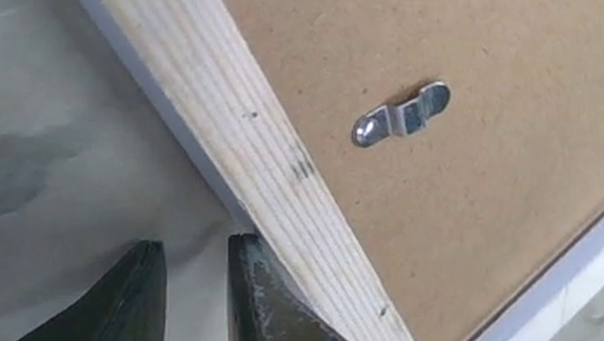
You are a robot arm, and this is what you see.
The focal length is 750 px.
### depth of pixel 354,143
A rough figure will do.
16 centimetres

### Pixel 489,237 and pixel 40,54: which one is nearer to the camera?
pixel 40,54

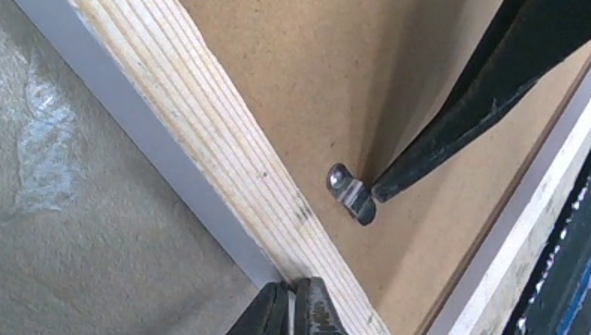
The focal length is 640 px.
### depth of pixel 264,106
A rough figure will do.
14 centimetres

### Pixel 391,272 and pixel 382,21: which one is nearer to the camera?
pixel 382,21

